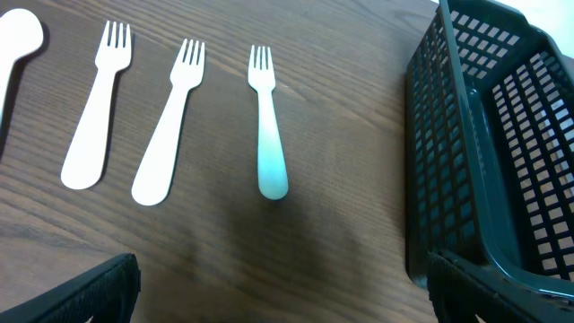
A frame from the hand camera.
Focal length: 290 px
how much to nudge the hand left or right for the fork located at x=82, y=167
In cm, please. No need to be exact. Reply in plain English.
Answer: Lining my fingers up with the fork located at x=82, y=167 takes a sideways move of 14 cm to the left.
How far should I advance the hand so its fingertips are level with the fork located at x=82, y=167 (cm)? No need to be exact. Reply in plain English.
Answer: Depth-wise, along the approach, the fork located at x=82, y=167 lies in front of the fingers by 10 cm.
Calculate the gripper-frame translation, excluding approach, that aligns the gripper with the white spoon located at x=21, y=27. In cm, please. No need to be exact. Reply in plain English.
Answer: The horizontal and vertical correction to target the white spoon located at x=21, y=27 is 22 cm to the left and 7 cm up.
How far is the black basket located at x=491, y=89 displaced sideways from the gripper fingers (cm)? No need to be exact. Reply in plain English.
Answer: I need to move sideways to line up with the black basket located at x=491, y=89, and the move is 24 cm to the right.
